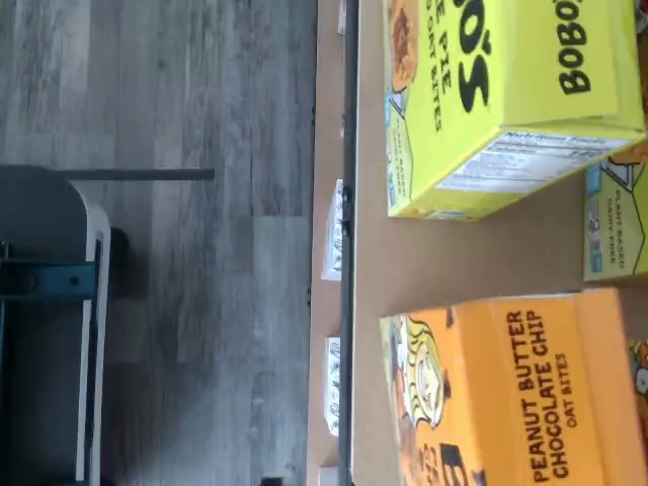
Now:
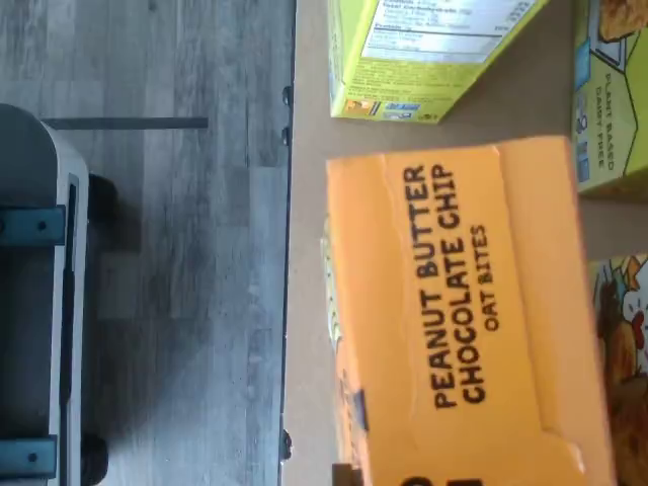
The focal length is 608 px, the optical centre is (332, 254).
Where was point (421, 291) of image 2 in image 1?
[522, 399]
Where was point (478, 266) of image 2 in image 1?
[561, 382]
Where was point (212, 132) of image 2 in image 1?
[218, 183]
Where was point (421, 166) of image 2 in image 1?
[519, 311]
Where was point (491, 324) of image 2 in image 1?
[571, 423]
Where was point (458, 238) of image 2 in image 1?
[547, 362]
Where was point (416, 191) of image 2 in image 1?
[516, 329]
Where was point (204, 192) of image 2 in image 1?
[210, 240]
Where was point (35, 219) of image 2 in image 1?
[68, 275]
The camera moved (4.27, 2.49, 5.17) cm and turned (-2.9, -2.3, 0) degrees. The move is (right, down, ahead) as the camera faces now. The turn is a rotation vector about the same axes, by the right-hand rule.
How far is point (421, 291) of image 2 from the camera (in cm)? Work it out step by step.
Same point in image 1: (522, 399)
Lens distortion: small
Without the rotation = (522, 399) rotated by (2.9, 2.3, 0) degrees = (547, 369)
Parallax in x = 547 - 421 = 126 px
Pixels from centre = 547 - 332 = 215 px
Depth = (focal length * move right - pixels from centre * move ahead) / parallax = (608 * 4.27 - 215 * 5.17) / 126 = (2596.16 - 1111.55) / 126 = 1484.61 / 126 = 11.8 cm
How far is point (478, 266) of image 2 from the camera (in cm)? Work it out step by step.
Same point in image 1: (561, 382)
Lens distortion: small
Without the rotation = (561, 382) rotated by (2.9, 2.3, 0) degrees = (587, 352)
Parallax in x = 587 - 478 = 109 px
Pixels from centre = 587 - 332 = 255 px
Depth = (focal length * move right - pixels from centre * move ahead) / parallax = (608 * 4.27 - 255 * 5.17) / 109 = (2596.16 - 1318.35) / 109 = 1277.81 / 109 = 11.7 cm
